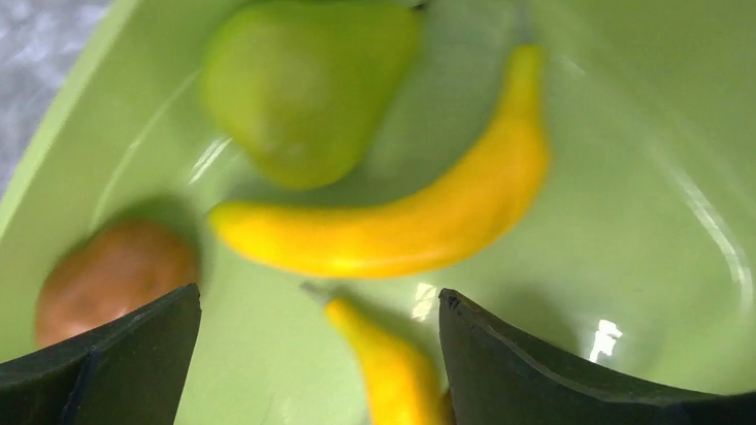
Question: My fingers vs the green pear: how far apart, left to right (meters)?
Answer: left 0.003 meters

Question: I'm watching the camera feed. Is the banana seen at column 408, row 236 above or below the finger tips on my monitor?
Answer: above

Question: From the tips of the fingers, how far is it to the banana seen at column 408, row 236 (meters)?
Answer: 0.048 meters

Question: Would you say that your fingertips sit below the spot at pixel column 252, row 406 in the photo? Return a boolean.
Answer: false

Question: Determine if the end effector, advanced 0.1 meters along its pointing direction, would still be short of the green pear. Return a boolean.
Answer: false

